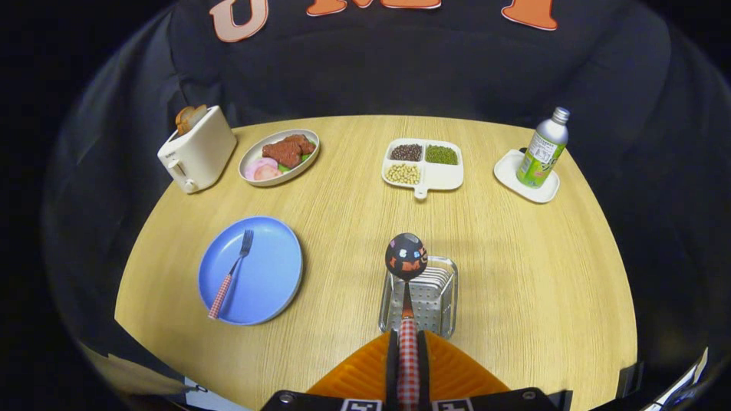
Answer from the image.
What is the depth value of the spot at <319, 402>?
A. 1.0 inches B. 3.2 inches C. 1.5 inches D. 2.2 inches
D
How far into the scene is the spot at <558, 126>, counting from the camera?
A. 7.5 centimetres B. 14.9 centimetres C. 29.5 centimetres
C
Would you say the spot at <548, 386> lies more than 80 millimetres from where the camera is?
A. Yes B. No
A
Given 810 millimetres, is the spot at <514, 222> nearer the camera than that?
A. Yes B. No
A
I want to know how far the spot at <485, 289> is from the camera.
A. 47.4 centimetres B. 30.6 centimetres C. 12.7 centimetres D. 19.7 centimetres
B
